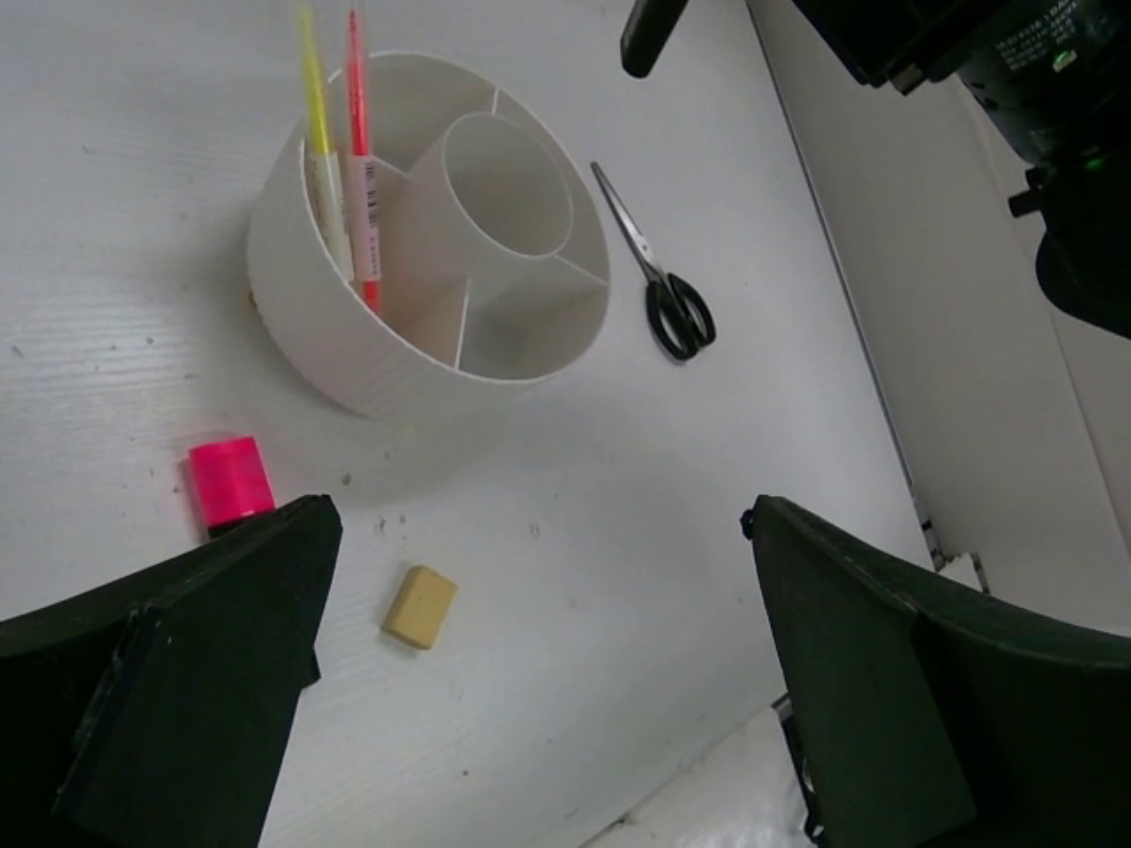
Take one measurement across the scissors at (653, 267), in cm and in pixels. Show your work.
True span: about 13.1 cm
Opposite edges: (617, 194), (697, 354)
Span in pixels = sqrt((697 - 617)^2 + (354 - 194)^2) = 179 px
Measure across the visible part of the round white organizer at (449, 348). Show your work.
True span: about 16.0 cm
Opposite edges: (301, 372), (551, 135)
Span in pixels = sqrt((551 - 301)^2 + (372 - 135)^2) = 344 px
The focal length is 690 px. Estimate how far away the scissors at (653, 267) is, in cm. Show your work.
Depth = focal length * true span / span in pixels = 690 * 13.1 / 179 = 50.5 cm
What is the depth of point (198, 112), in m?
0.316
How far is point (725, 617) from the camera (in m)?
0.463
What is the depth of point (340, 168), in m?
0.250
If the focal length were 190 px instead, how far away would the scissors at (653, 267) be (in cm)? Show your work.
Depth = focal length * true span / span in pixels = 190 * 13.1 / 179 = 13.9 cm
